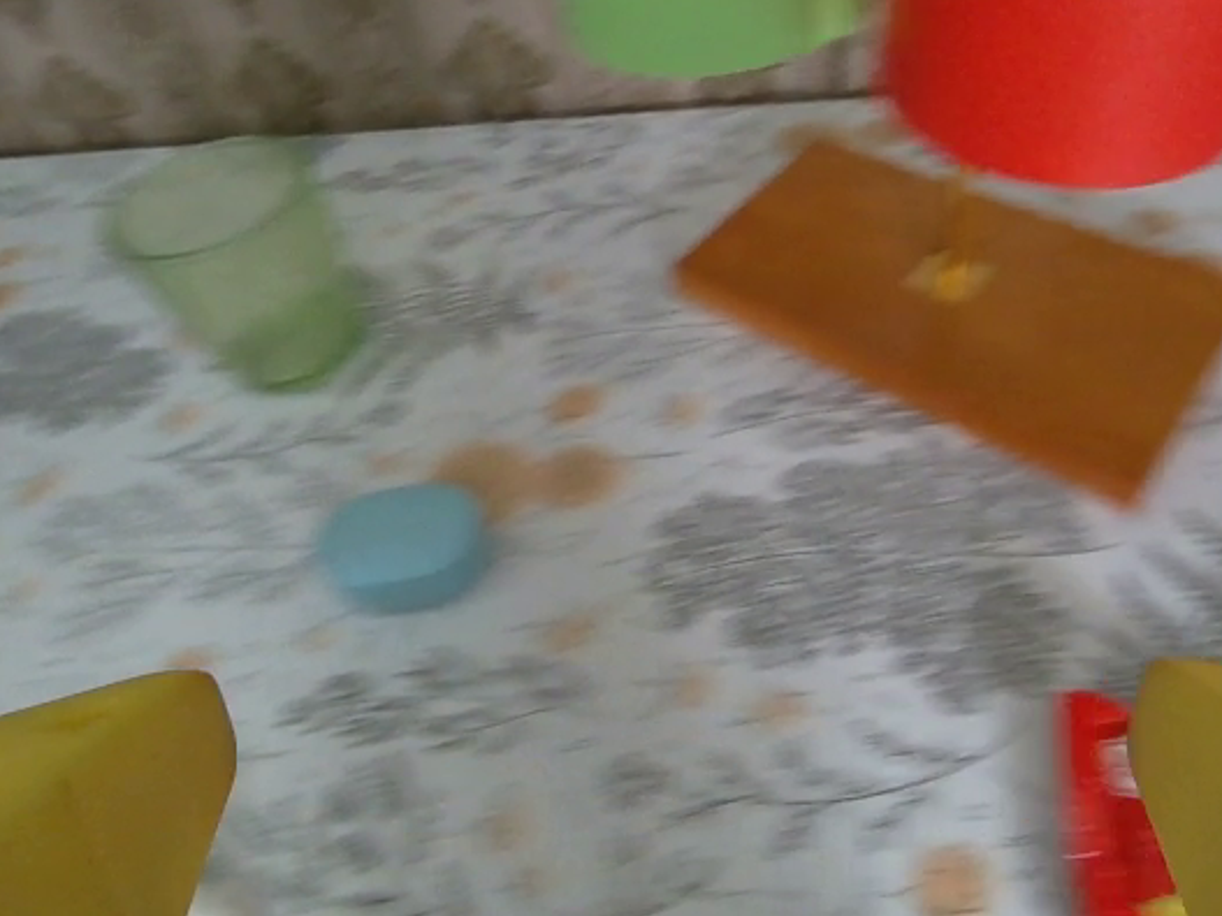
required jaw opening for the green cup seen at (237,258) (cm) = 7.7
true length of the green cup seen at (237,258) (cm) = 11.0
